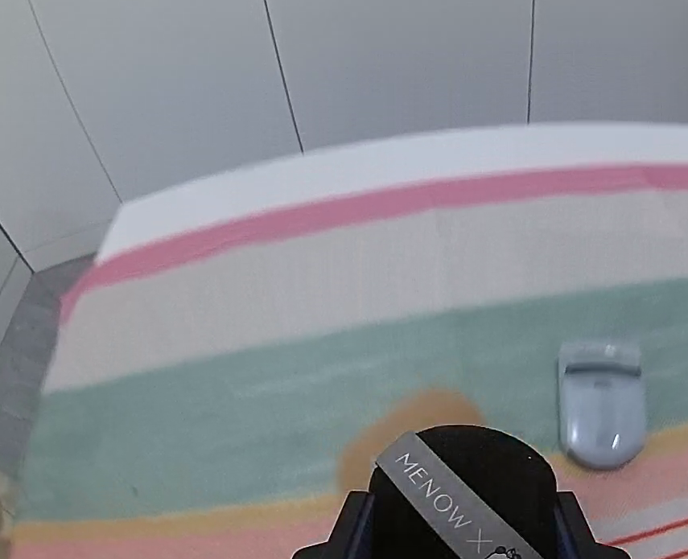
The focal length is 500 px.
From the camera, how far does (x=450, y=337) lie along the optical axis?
0.761 feet

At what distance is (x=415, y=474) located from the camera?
0.369 feet

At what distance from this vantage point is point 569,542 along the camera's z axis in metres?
0.08

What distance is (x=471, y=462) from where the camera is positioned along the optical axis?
111 mm

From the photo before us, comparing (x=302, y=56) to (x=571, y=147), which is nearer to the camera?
(x=571, y=147)

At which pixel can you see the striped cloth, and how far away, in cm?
(298, 359), 24.3 cm

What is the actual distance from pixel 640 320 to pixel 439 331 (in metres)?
0.10

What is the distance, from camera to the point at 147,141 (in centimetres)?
101.0

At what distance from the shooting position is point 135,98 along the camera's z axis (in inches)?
36.68

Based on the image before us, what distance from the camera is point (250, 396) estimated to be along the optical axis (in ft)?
0.77

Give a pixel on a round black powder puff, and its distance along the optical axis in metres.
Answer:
(460, 528), 0.097 metres

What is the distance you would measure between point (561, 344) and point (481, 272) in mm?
61

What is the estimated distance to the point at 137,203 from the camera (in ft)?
1.31

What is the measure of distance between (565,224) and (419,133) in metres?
0.76

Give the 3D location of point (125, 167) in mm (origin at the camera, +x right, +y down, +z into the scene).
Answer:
(-510, -275, 1054)

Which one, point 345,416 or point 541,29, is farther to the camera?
point 541,29

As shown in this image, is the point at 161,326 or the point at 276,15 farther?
the point at 276,15

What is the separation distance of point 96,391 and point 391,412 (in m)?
0.18

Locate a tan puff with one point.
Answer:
(411,420)

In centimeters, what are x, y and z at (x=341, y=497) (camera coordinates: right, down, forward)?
(-0.3, 8.8, 18.8)
